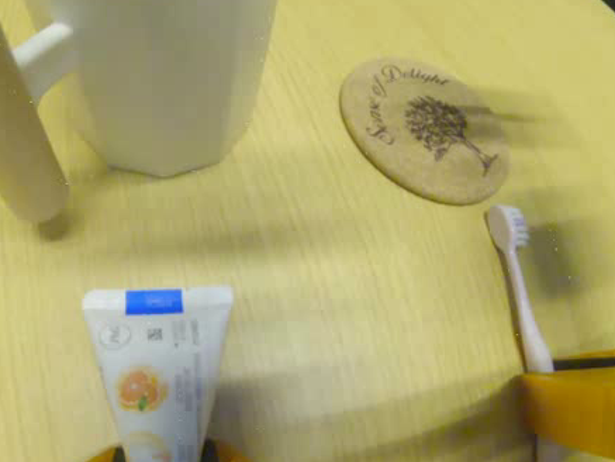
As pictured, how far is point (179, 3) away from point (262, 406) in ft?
0.480

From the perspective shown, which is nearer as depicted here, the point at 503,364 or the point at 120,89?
the point at 120,89

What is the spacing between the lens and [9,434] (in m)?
0.118

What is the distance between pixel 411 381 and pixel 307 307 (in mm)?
55

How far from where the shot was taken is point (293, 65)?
0.221 meters

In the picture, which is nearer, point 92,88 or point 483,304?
point 92,88

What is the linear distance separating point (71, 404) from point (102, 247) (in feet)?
0.227

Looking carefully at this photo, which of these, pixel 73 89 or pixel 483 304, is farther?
pixel 483 304

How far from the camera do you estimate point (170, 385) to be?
0.101 metres

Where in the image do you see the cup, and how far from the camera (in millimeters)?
(152, 40), 107 millimeters

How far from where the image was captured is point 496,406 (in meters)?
0.173

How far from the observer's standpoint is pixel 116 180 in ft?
0.562

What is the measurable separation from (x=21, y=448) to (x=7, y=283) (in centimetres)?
7.3

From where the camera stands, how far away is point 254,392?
15.1cm

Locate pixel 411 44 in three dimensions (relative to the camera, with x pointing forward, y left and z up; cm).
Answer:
(25.4, -7.3, 12.8)

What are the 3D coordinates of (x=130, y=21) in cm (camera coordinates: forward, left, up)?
(9.9, 4.0, 6.3)

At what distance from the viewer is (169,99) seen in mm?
134

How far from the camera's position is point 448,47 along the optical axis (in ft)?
0.861

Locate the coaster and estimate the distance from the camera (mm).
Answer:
(422,130), 219 mm
